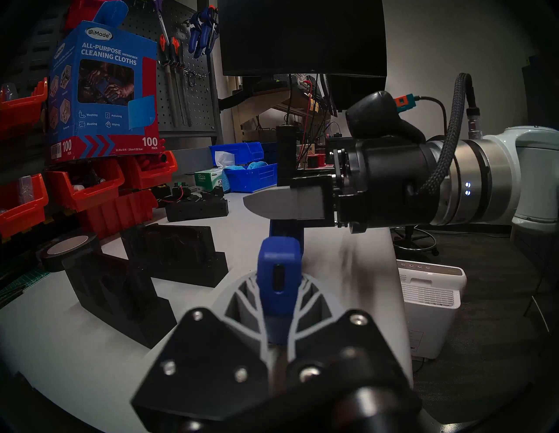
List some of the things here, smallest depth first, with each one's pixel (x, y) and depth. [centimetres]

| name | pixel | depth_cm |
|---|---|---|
| red plastic bin | [135, 178] | 40.2 |
| red plastic bin | [124, 212] | 42.2 |
| black monitor | [346, 40] | 65.3 |
| blue plastic bin | [247, 180] | 65.4 |
| green cardboard box | [207, 180] | 69.2 |
| blue plastic bin | [244, 153] | 76.6 |
| white air purifier | [432, 293] | 82.2 |

